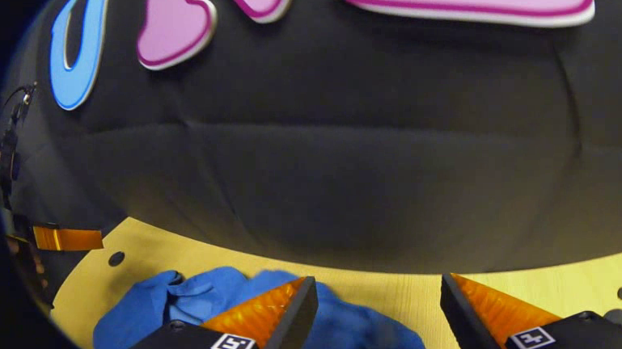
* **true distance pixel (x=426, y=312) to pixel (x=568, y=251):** 206 millimetres.
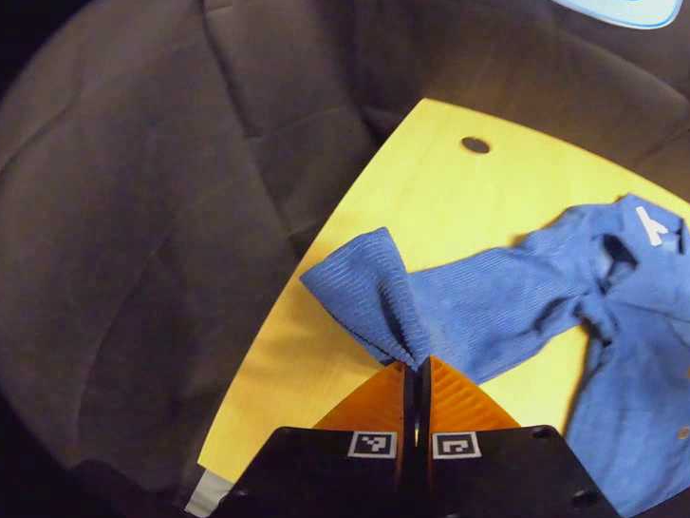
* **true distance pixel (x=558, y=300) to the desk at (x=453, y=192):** 223 millimetres.
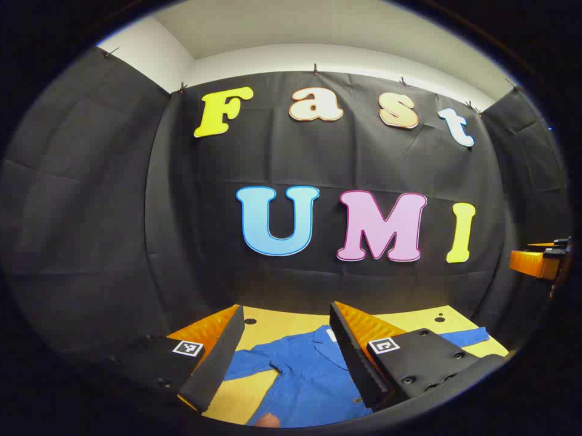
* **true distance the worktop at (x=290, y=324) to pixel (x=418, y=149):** 1004 millimetres.
